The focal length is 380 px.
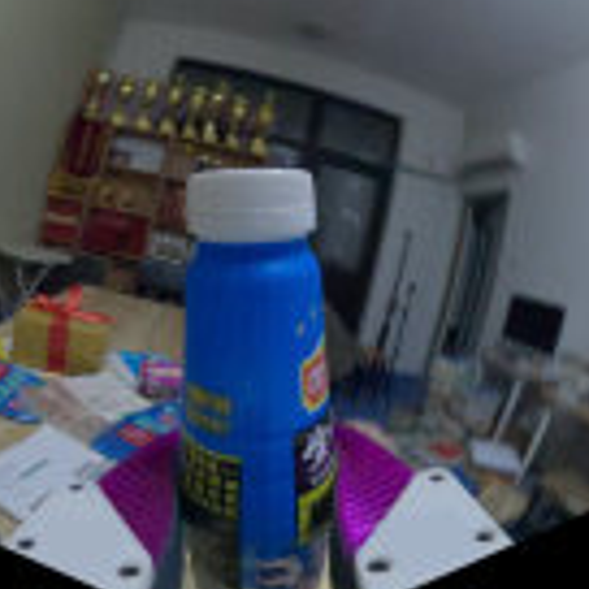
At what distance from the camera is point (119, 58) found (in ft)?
9.179

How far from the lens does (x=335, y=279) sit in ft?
11.553

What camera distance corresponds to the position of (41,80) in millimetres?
1893

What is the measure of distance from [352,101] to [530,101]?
5.601 ft

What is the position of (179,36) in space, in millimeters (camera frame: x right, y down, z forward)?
(-1040, -2451, 2865)

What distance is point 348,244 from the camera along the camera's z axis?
349.0cm

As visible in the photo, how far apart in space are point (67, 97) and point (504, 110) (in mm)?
3835

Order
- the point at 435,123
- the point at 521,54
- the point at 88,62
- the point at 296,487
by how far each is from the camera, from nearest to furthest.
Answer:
the point at 296,487 < the point at 521,54 < the point at 88,62 < the point at 435,123

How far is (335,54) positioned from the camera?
302.4cm

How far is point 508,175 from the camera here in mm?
2739

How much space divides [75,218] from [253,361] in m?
3.372

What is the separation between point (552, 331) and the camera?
6.503 ft

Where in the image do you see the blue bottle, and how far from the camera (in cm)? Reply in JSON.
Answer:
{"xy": [253, 378], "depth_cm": 8.7}

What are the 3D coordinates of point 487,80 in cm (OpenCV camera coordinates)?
(176.5, -184.1, 261.2)

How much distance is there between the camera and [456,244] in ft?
11.609

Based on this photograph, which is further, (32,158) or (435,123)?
(435,123)

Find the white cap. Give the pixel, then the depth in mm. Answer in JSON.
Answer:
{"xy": [249, 210], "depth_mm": 84}

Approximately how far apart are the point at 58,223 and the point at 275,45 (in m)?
2.608

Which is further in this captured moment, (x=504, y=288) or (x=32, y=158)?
(x=504, y=288)
